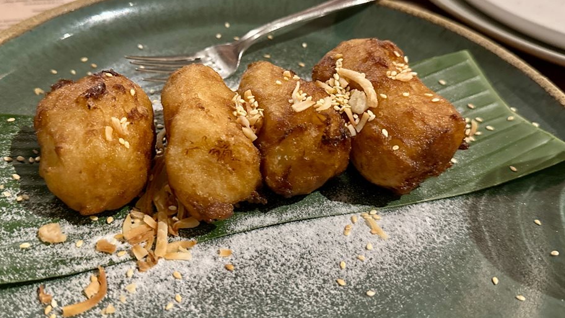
How far into the scene is the banana leaf, counting from the camera (centimetres)?
26.6 cm
How far is the golden fried fritter seen at (x=206, y=145) away from the toasted coconut flake seen at (x=90, y=300) (centimetres)?
7.3 cm
What's the z-distance of the fork handle seen at (x=338, y=4) from the camera (centimetres)?
38.0 cm
The toasted coconut flake seen at (x=90, y=300) and the fork tine seen at (x=161, y=59): which one is nearer to the camera?
the toasted coconut flake
Give the depth of the silver fork seen at (x=235, y=49) relative to the camera. (in centimetres)
35.9 cm
Estimate depth: the golden fried fritter seen at (x=206, y=145). (in centimetres)
26.8 cm
